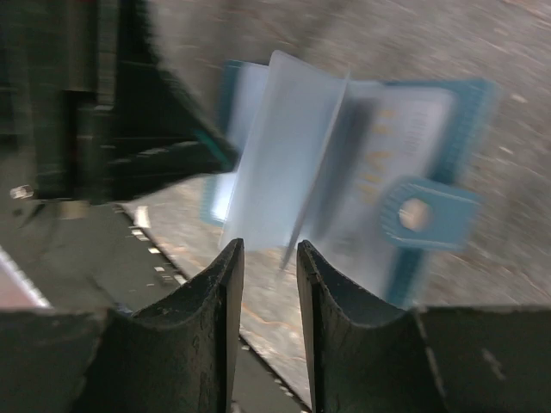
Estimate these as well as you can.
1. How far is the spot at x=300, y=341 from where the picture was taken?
226 millimeters
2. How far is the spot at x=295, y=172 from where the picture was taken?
158 millimeters
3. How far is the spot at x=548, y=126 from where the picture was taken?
166 millimeters
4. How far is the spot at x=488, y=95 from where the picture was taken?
171 millimeters
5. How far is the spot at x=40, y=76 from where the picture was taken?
100 millimeters
